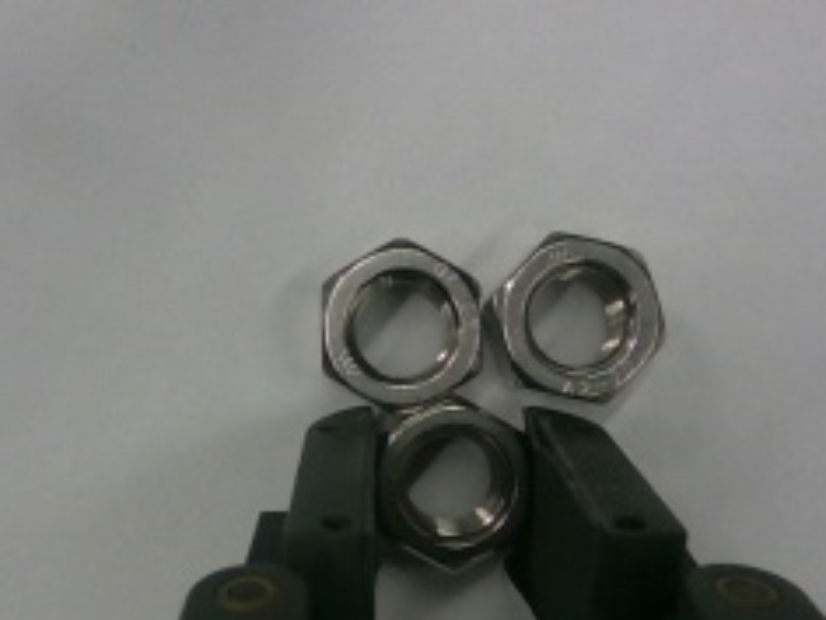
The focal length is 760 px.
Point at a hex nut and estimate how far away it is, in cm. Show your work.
Location: (463, 541)
Endpoints: (453, 397), (453, 572)
Size in the image = 572 − 397 = 175 px
Real size ≈ 2.1 cm
Distance = focal length × real size / size in the image = 760 × 2.1 / 175 = 9.1 cm
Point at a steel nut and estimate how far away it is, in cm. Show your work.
Location: (400, 267)
Endpoints: (323, 324), (477, 324)
Size in the image = 477 − 323 = 154 px
Real size ≈ 2.0 cm
Distance = focal length × real size / size in the image = 760 × 2.0 / 154 = 9.9 cm
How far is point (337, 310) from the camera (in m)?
0.100
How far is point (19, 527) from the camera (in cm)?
11.0
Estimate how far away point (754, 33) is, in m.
0.108
